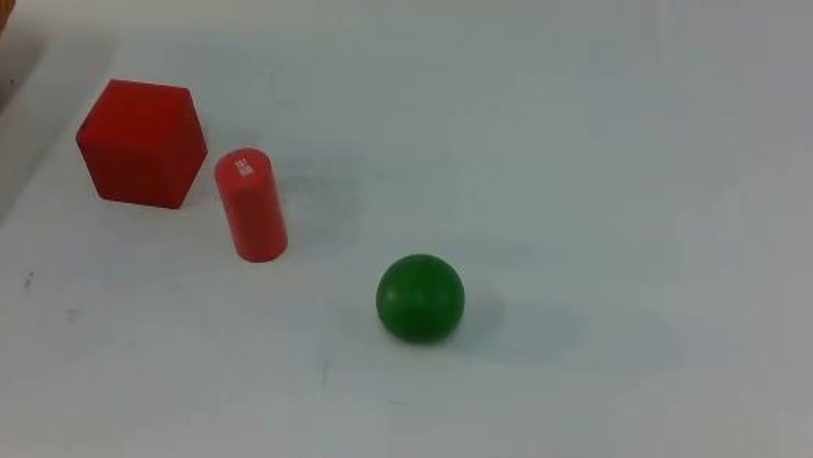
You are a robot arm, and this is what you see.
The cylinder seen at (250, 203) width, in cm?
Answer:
2.8 cm.
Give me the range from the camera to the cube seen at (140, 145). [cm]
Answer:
50.8 cm.
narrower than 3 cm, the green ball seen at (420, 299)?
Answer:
No.
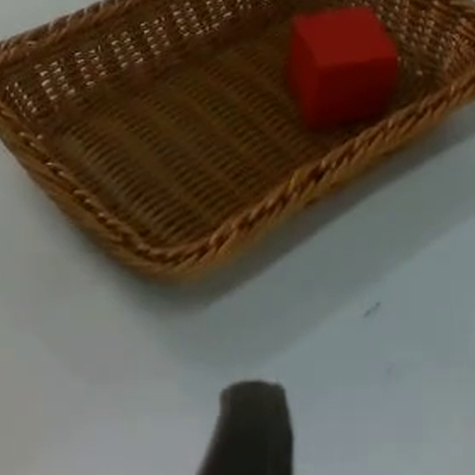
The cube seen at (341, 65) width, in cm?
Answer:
7.2 cm.
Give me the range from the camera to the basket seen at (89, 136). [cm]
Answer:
63.0 cm.
